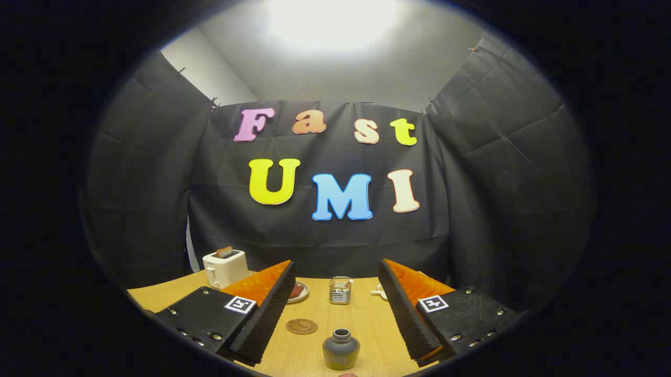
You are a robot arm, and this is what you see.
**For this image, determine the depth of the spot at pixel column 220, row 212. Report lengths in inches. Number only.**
34.7

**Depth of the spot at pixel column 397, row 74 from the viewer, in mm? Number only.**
1616

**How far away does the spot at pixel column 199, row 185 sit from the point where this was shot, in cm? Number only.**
91.7

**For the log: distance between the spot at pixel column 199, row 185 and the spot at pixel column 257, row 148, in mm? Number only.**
536

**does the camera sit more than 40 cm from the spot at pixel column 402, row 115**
Yes

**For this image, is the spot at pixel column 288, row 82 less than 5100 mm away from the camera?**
Yes

